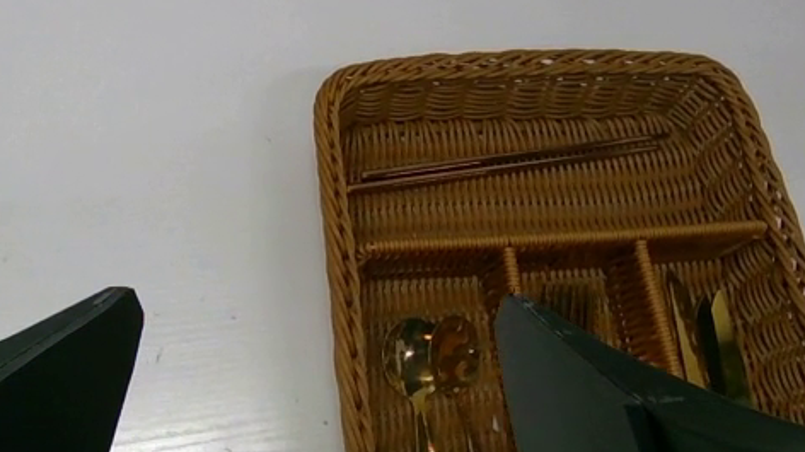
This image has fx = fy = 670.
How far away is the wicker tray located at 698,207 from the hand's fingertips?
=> 41 cm
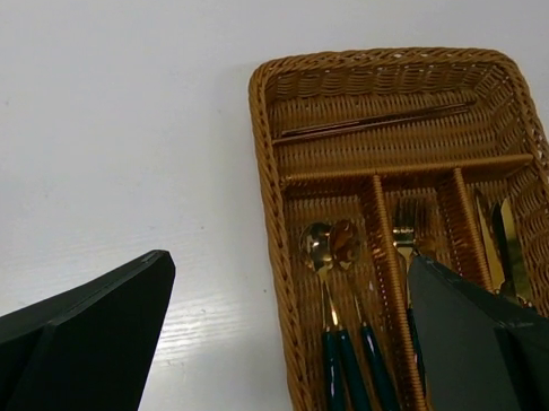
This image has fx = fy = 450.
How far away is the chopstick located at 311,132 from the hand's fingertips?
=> 33 cm
